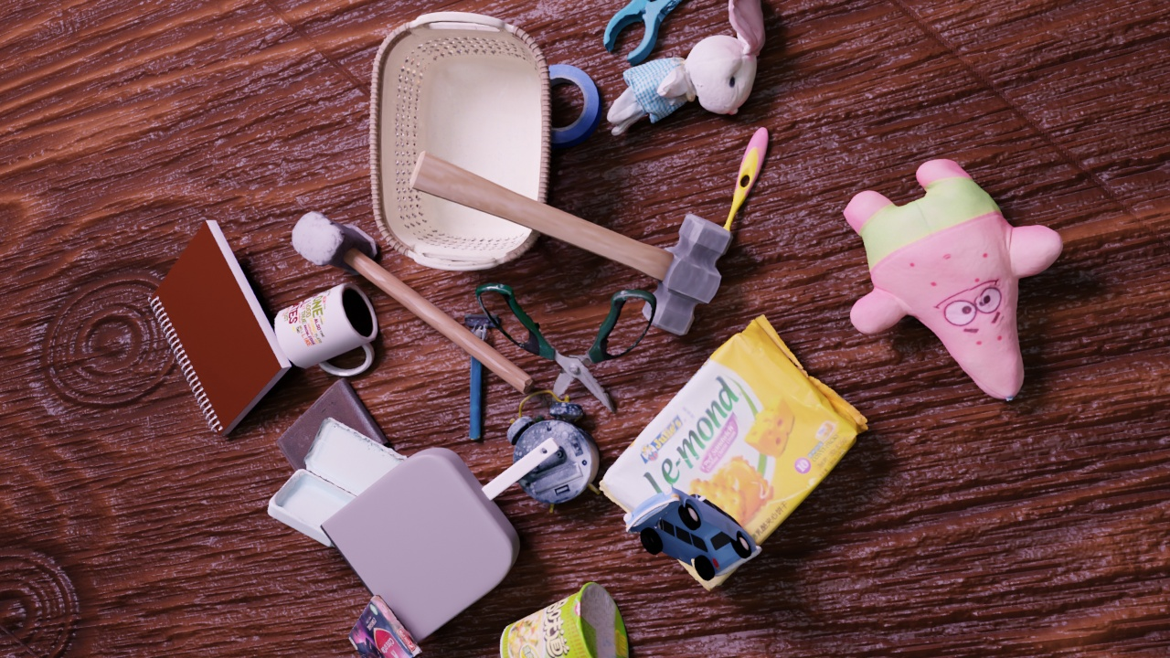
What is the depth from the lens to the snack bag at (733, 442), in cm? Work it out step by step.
Edges: (787, 347), (627, 519)
Real size across the view ≈ 23.6 cm
Size in pixels = √((787 - 627)² + (519 - 347)²) = 235 px
Focal length ≈ 840 px
Depth = focal length · real size / size in pixels = 840 · 23.6 / 235 = 84.4 cm
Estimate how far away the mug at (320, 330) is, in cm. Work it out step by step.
Edges: (274, 330), (378, 330)
Real size across the view ≈ 12.3 cm
Size in pixels = 378 - 274 = 104 px
Depth = focal length · real size / size in pixels = 840 · 12.3 / 104 = 99.3 cm
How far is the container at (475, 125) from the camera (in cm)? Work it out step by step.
Edges: (459, 11), (460, 271)
Real size across the view ≈ 27.4 cm
Size in pixels = √((460 - 459)² + (271 - 11)²) = 260 px
Depth = focal length · real size / size in pixels = 840 · 27.4 / 260 = 88.5 cm
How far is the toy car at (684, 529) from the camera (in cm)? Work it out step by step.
Edges: (644, 500), (737, 566)
Real size across the view ≈ 10.3 cm
Size in pixels = √((737 - 644)² + (566 - 500)²) = 114 px
Depth = focal length · real size / size in pixels = 840 · 10.3 / 114 = 75.9 cm
